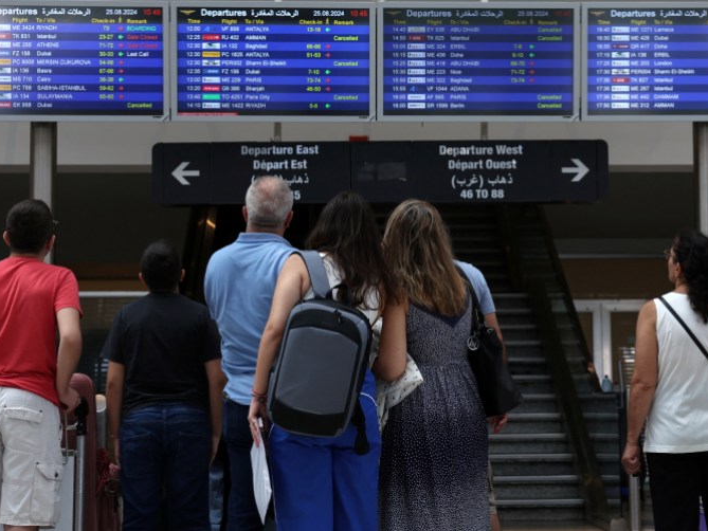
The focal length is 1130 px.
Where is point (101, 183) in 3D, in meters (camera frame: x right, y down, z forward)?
(-2.64, -0.86, 11.77)

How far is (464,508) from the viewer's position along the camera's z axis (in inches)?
155

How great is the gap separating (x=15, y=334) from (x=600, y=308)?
12.6 meters

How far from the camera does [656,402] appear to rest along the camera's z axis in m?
4.41

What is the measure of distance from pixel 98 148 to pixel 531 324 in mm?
4380

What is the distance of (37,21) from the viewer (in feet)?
23.3

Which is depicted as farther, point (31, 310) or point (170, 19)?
point (170, 19)

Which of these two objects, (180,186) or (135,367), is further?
(180,186)

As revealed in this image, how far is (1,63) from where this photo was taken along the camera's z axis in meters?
7.04

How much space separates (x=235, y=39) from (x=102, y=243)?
886 centimetres

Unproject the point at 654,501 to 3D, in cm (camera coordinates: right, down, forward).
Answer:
(116, 91, 433)

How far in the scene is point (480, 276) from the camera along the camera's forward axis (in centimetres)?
431

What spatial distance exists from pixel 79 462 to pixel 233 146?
274 centimetres

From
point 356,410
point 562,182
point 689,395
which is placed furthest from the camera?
point 562,182

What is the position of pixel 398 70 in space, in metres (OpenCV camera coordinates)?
(0.28, -1.24, 7.14)

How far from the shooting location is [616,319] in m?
16.0

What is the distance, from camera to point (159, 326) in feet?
15.8

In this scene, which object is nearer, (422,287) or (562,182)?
(422,287)

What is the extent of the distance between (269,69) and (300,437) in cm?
392

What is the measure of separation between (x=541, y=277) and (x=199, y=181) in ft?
15.0

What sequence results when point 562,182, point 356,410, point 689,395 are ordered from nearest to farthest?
1. point 356,410
2. point 689,395
3. point 562,182

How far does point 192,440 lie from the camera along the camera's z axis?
473 centimetres

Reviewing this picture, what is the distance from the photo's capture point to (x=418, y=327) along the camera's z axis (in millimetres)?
4001
